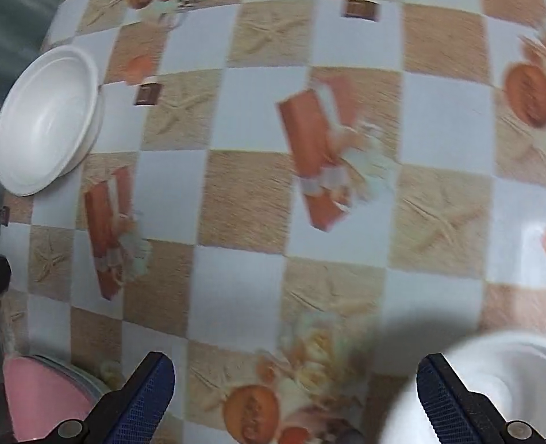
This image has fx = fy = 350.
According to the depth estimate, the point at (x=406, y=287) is nineteen centimetres from the camera.
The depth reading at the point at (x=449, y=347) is eighteen centimetres.
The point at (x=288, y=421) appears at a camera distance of twenty centimetres.
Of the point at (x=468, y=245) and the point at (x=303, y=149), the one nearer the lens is the point at (x=468, y=245).
